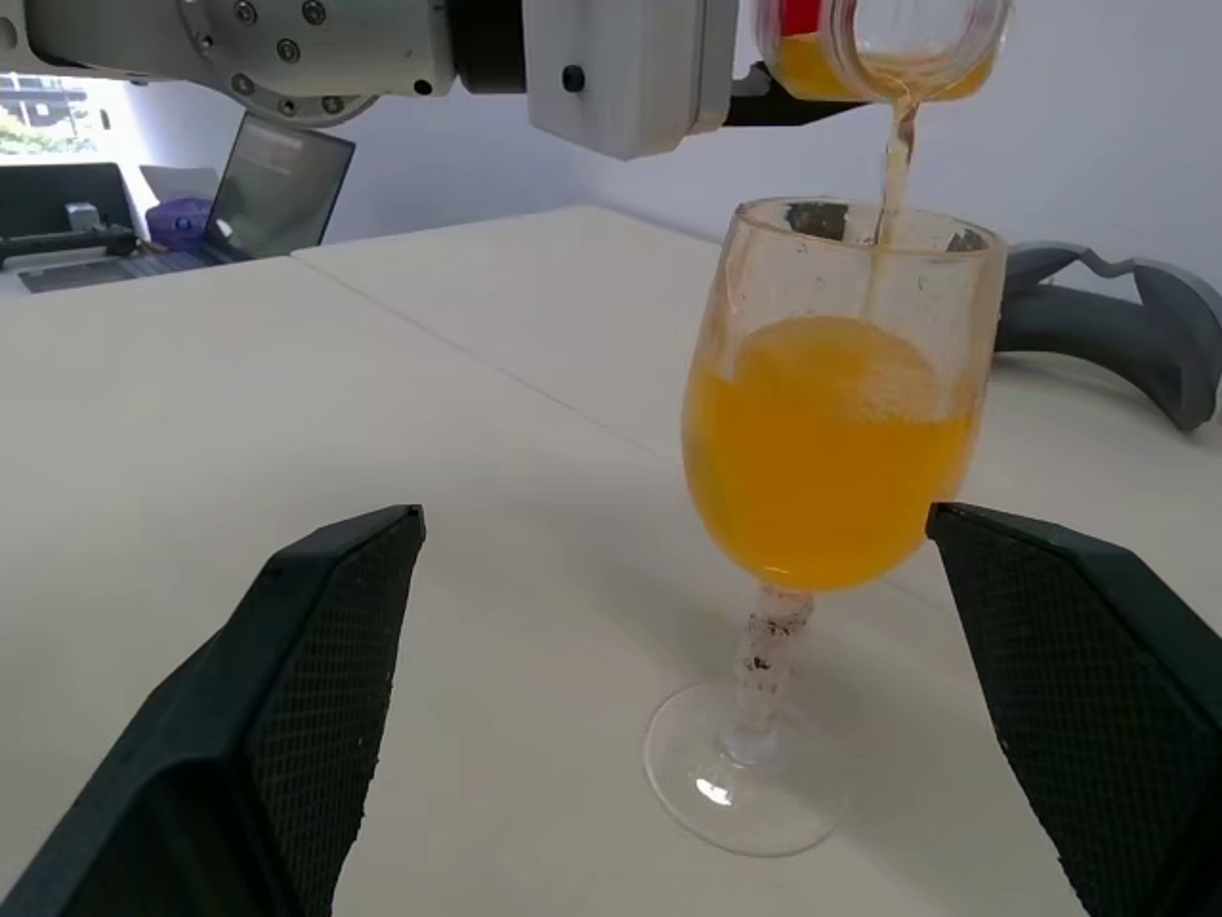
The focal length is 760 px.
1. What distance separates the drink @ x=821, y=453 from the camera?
About 0.16m.
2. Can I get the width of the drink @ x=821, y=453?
About 0.06m.
